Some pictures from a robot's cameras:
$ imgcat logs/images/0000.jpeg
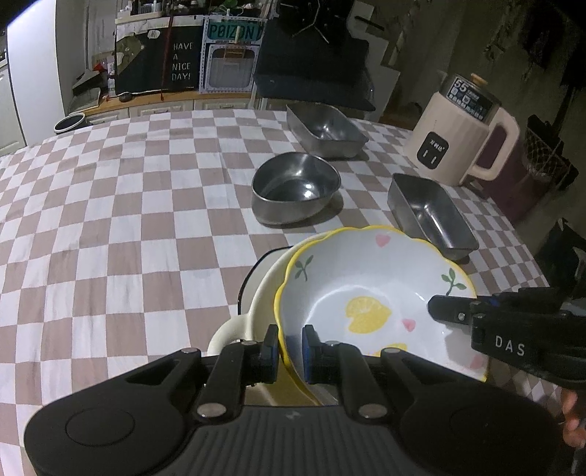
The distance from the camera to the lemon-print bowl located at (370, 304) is 20.0 centimetres.
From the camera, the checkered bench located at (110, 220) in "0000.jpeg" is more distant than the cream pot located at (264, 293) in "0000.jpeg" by 10.0 centimetres.
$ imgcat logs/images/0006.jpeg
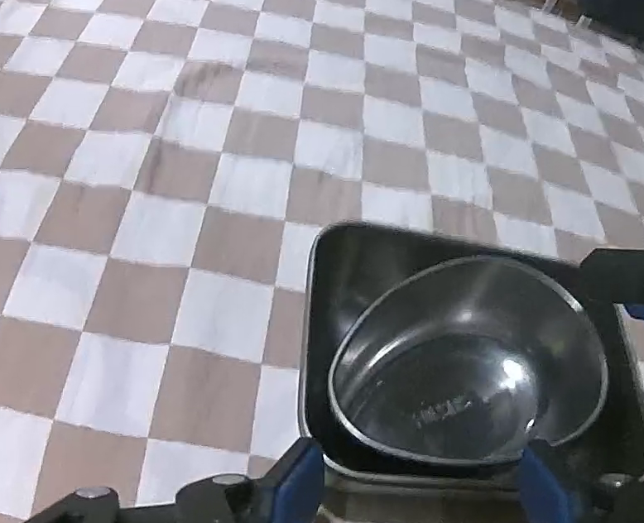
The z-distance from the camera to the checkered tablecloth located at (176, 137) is 33.0 centimetres.
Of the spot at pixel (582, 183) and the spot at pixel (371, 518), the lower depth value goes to the spot at pixel (371, 518).
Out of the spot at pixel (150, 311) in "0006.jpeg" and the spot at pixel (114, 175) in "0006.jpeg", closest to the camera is the spot at pixel (150, 311) in "0006.jpeg".
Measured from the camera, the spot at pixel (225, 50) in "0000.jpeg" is 133.7 centimetres away.
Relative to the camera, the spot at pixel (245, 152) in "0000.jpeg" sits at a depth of 37.7 centimetres.
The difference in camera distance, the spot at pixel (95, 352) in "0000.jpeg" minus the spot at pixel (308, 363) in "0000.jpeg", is 7.7 centimetres.
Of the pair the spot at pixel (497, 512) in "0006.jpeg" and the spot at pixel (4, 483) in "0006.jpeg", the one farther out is the spot at pixel (497, 512) in "0006.jpeg".
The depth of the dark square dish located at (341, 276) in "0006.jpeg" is 23.6 centimetres.
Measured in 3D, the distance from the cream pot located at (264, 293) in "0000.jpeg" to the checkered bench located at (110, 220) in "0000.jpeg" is 22.7 centimetres.
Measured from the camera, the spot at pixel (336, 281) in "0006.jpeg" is 23.5 centimetres away.
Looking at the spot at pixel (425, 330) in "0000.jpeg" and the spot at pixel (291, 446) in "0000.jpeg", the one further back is the spot at pixel (425, 330) in "0000.jpeg".
